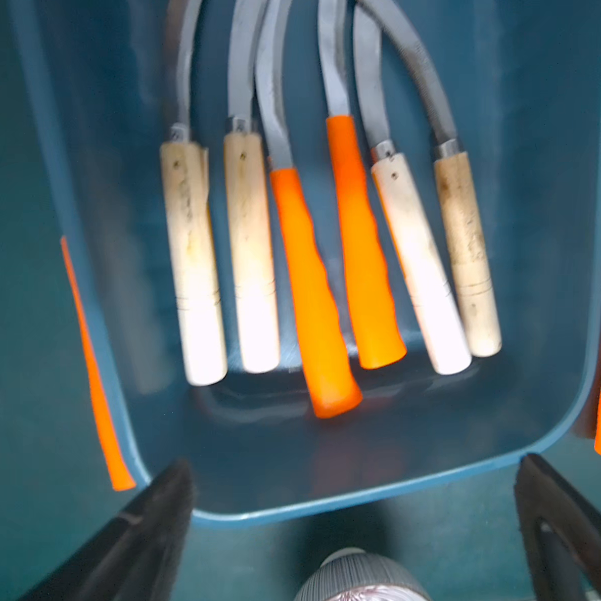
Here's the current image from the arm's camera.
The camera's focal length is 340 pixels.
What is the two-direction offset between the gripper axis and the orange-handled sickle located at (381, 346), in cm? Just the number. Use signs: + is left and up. [-2.5, -3.6]
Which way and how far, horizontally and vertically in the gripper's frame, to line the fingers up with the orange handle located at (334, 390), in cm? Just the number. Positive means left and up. [0.5, -5.6]
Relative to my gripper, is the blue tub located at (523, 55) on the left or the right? right
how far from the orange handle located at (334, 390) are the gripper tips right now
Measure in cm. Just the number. 11.6
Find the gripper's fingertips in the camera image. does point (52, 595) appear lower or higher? lower
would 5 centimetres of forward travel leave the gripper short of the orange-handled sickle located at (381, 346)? yep
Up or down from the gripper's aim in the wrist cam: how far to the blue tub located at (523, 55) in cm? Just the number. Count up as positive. 11.4
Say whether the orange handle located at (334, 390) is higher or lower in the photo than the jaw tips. higher
